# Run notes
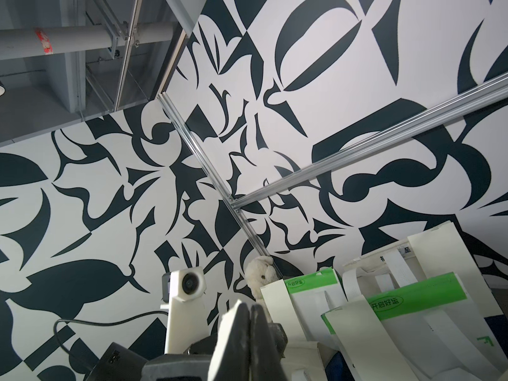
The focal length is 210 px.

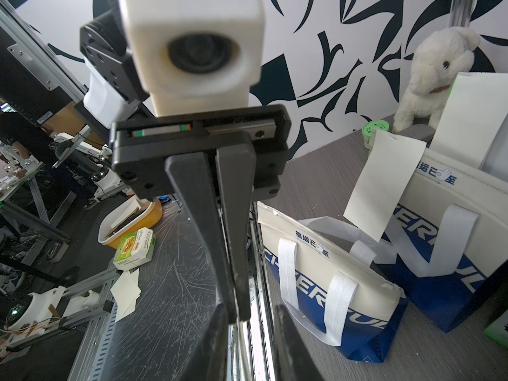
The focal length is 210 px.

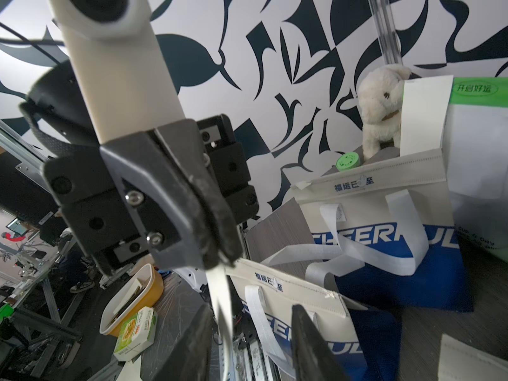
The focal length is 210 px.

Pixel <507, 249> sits 0.302 meters from the camera.
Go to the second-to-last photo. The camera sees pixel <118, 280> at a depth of 0.728 meters.
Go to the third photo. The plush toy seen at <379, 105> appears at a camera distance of 0.517 meters.
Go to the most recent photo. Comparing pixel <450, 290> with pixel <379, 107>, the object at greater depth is pixel <379, 107>.
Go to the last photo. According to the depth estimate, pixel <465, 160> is 0.291 meters from the camera.
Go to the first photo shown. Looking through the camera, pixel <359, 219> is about 0.630 meters away.
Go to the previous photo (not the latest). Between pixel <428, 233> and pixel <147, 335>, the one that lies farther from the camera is pixel <147, 335>.
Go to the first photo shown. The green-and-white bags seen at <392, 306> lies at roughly 0.302 meters from the camera.
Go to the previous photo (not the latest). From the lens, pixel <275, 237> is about 0.315 meters away.
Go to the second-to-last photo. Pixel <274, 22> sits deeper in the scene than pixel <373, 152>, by 0.248 meters.
